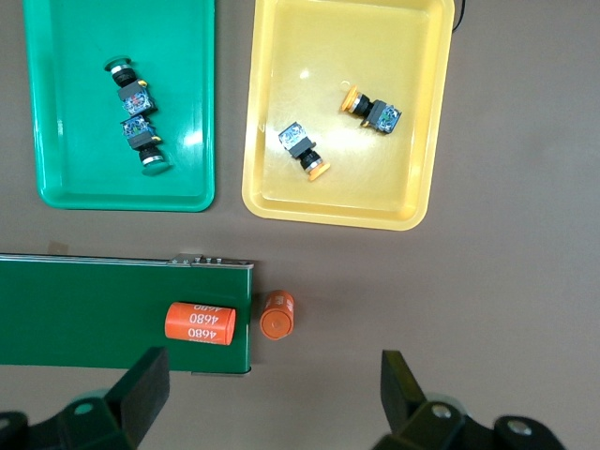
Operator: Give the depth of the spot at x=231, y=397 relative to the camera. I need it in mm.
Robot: 585 millimetres
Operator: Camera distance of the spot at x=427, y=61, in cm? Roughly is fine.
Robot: 51 centimetres
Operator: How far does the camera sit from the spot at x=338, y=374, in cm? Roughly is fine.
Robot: 58 centimetres
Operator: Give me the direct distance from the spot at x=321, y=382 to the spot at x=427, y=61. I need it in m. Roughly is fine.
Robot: 0.51 metres
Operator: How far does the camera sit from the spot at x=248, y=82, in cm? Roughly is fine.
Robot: 52 centimetres
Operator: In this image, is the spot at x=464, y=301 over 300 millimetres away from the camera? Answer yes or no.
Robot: Yes
